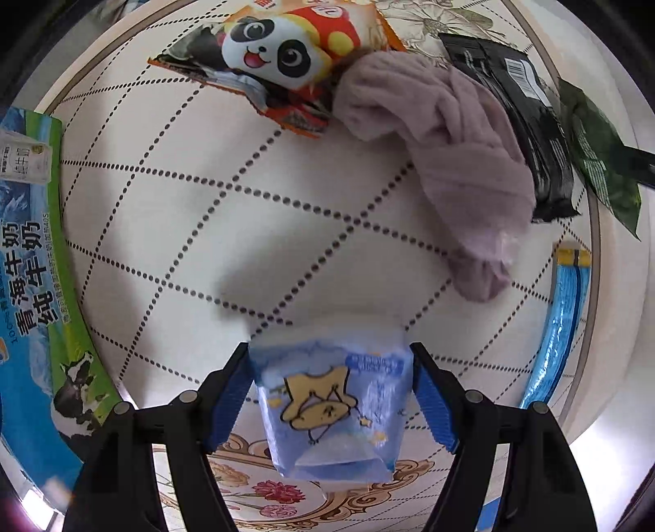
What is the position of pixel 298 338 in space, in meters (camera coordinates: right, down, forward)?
(-0.011, 0.022, 0.091)

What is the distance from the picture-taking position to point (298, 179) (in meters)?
0.089

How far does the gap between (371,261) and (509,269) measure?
7.2cm

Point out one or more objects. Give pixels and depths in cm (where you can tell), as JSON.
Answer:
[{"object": "black pouch", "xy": [511, 94]}, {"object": "blue tissue pack", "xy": [331, 404], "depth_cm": 8.7}, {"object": "blue-green milk carton", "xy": [30, 287]}]

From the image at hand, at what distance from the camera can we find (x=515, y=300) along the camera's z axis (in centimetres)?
10.5

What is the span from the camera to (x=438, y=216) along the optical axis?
0.094 m

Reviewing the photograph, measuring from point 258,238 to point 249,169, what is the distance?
0.028 m

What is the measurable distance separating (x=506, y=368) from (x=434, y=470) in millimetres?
98

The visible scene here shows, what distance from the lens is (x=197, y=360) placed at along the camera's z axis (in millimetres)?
104

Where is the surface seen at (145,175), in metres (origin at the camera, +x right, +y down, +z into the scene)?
(-0.084, -0.047, 0.084)

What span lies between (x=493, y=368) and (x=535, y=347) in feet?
0.120

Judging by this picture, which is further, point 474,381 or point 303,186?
point 474,381

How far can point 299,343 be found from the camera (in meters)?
0.089

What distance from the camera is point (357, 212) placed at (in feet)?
0.305

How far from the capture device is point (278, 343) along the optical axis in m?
0.090

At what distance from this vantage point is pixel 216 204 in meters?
0.090

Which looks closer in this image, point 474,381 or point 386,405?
point 386,405

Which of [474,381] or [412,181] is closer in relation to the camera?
[412,181]
